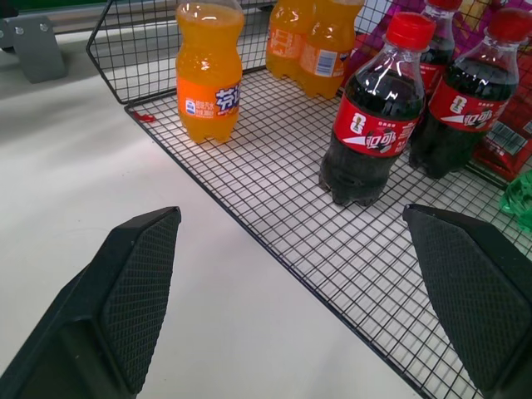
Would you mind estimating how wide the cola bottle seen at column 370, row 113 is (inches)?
I'd say 2.3 inches.
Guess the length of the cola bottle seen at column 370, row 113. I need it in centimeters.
Roughly 15.6 centimeters at its longest.
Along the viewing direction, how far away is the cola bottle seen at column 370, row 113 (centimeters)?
It's 23.8 centimeters away.
